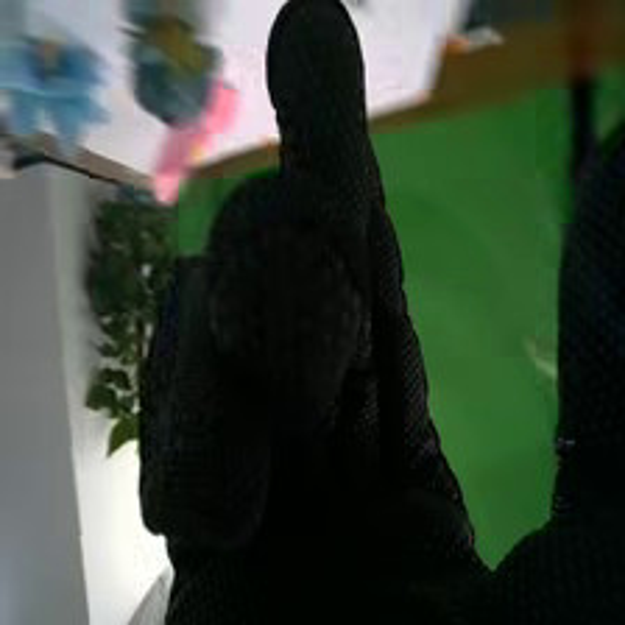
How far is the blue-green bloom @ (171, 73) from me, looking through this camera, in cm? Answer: 15.5 cm.
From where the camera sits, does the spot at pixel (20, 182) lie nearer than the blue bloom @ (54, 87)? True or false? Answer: False.
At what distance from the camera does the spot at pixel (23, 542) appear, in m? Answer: 2.518 m.
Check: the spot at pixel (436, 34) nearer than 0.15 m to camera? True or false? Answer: False.
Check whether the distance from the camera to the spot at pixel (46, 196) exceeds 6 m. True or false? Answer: False.
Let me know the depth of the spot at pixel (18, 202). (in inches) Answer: 96.4 in.
